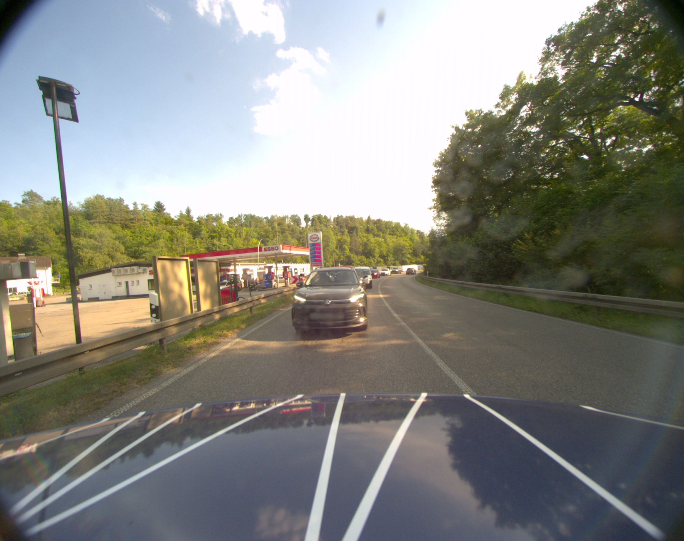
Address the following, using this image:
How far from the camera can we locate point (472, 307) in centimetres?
1003

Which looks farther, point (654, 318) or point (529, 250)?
point (529, 250)

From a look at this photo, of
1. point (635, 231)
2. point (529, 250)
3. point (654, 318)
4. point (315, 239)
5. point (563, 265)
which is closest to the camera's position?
point (654, 318)

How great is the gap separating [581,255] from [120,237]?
105 meters

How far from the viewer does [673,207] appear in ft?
21.7

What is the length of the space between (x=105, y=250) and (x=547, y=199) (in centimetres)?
9069

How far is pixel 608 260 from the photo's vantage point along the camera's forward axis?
28.8ft

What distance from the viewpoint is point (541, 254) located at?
1204 cm

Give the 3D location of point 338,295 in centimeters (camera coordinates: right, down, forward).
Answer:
(-11, 52, 567)

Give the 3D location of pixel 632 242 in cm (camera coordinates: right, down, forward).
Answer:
(793, -85, 660)

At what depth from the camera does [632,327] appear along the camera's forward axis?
5.40m

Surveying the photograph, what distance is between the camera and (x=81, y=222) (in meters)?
78.2

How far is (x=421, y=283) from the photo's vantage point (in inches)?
1016

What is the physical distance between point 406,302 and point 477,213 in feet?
52.1

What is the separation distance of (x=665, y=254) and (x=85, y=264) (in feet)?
306

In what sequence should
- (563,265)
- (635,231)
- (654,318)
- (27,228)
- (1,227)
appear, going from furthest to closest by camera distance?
(27,228) → (1,227) → (563,265) → (635,231) → (654,318)

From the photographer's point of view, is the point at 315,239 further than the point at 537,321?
Yes

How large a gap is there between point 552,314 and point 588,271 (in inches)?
142

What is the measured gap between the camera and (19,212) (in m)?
75.7

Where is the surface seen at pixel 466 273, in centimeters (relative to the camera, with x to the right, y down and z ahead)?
(865, 0, 1692)

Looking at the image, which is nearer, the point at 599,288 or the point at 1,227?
the point at 599,288

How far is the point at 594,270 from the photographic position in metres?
9.07

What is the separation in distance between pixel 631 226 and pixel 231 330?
11698mm
